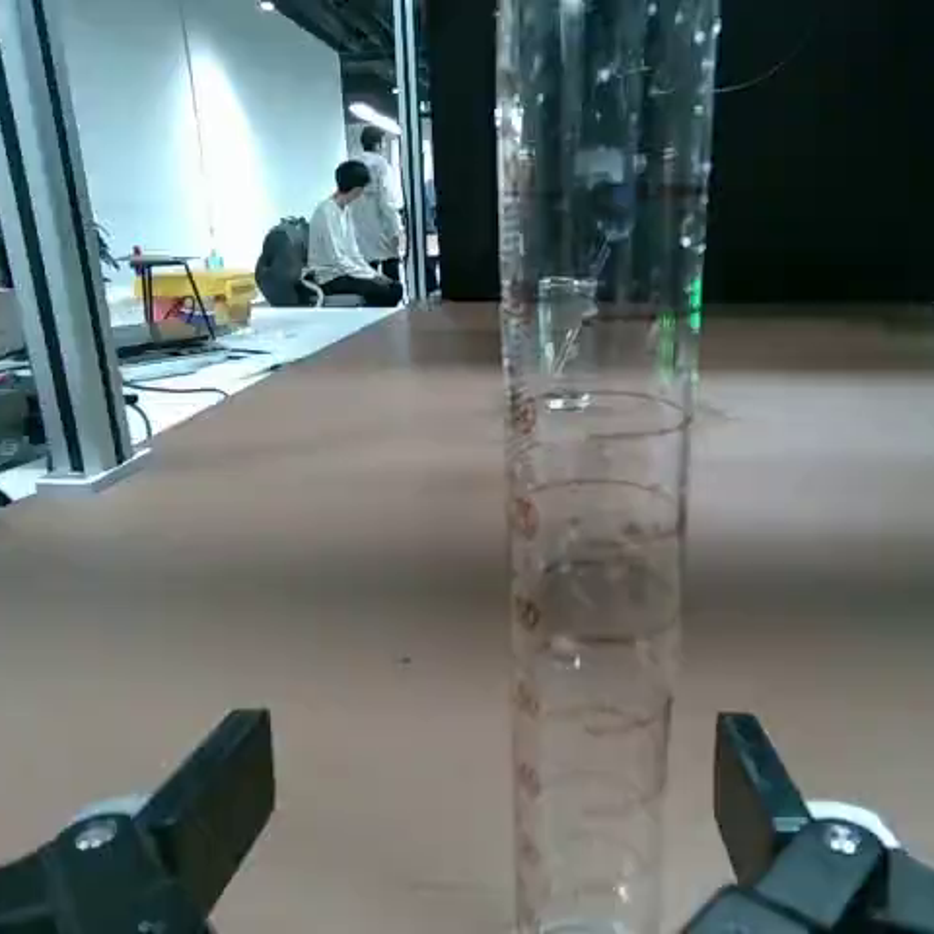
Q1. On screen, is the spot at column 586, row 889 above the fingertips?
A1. No.

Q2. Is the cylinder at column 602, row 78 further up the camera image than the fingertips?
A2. Yes.

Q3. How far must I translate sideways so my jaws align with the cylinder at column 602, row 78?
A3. Estimate: 1.7cm right.

